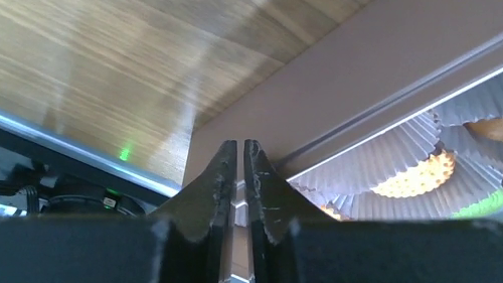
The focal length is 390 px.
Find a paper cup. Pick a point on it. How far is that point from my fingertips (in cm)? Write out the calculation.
Where the fingertips would meet: pixel (236, 143), depth ≈ 14.9 cm
Paper cup: pixel (364, 166), depth ≈ 18.2 cm
Ahead = object depth − fingertip depth = 18.2 − 14.9 = 3.3 cm
Right of the fingertips ≈ 5.9 cm
Down from the fingertips ≈ 1.5 cm
Total distance = √(ahead² + right² + down²) = √(3.3² + 5.9² + 1.5²) = 6.9 cm
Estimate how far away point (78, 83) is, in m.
0.195
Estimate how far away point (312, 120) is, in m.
0.147
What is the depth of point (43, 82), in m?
0.196
